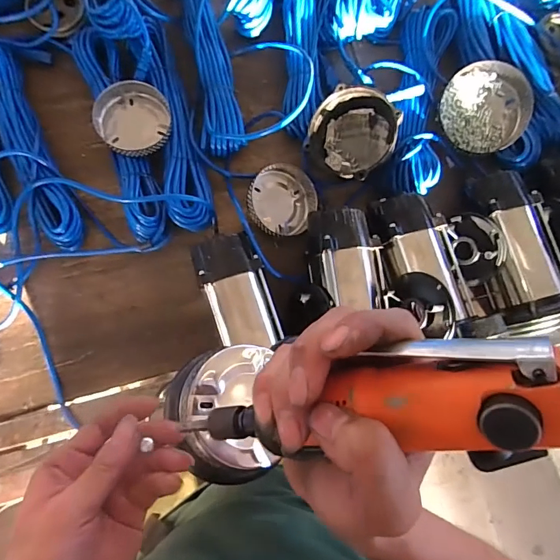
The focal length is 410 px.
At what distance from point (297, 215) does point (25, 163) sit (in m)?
0.415

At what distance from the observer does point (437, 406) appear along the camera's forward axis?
158 mm

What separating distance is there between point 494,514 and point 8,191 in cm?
170.0

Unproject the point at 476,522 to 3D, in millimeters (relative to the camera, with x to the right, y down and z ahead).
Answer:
(691, 851, 1450)

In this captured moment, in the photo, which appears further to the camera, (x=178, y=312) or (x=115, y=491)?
(x=178, y=312)

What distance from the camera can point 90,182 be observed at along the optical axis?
2.127 feet

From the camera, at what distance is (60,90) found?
0.699 m

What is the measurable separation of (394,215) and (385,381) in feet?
1.426

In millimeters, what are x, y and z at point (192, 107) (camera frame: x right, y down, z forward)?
(-139, -274, 654)

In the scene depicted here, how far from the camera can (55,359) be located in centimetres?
59.4

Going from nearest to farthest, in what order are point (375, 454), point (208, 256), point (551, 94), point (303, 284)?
point (375, 454) < point (208, 256) < point (303, 284) < point (551, 94)

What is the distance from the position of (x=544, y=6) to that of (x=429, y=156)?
42.0 centimetres

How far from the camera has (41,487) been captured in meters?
0.267

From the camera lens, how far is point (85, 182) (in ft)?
2.129

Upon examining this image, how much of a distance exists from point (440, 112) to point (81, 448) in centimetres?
65.9

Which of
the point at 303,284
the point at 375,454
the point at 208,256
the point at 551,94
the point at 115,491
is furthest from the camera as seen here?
the point at 551,94

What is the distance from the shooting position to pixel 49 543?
0.763ft

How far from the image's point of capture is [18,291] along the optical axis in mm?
590

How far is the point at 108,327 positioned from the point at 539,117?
766 mm

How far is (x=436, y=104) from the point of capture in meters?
0.677

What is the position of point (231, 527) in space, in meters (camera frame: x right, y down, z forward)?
(-0.044, 0.227, 0.378)

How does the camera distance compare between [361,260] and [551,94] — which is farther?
[551,94]

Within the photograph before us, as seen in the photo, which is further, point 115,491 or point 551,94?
point 551,94
